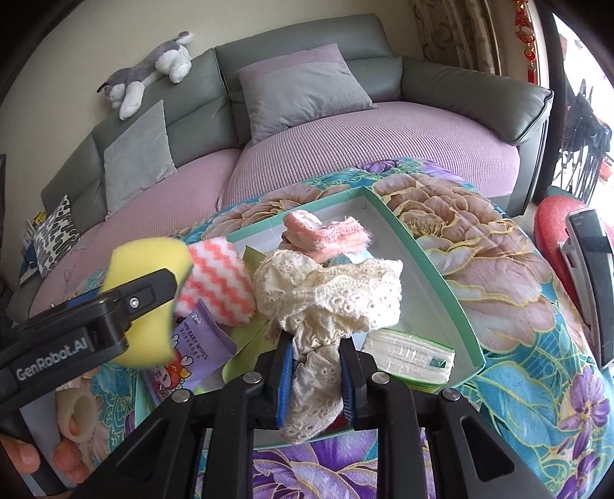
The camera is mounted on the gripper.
Please tell me the depth of pixel [375, 188] as seen from the camera. -> 0.30 m
Pixel [405, 250] vs pixel [311, 454], which is nearer the lens? -> pixel [311, 454]
how about pixel [316, 281], is it farther than 0.06 m from the camera -> yes
Find the distance between pixel [310, 156] and the camera. -> 0.45 m
If you stretched a string from pixel [487, 179] straight to pixel [405, 250], how long would it be? -> 0.46 m
How far back from the lens is pixel [487, 179]? -> 0.43 m
i need the depth for pixel [120, 266] -> 0.13 m
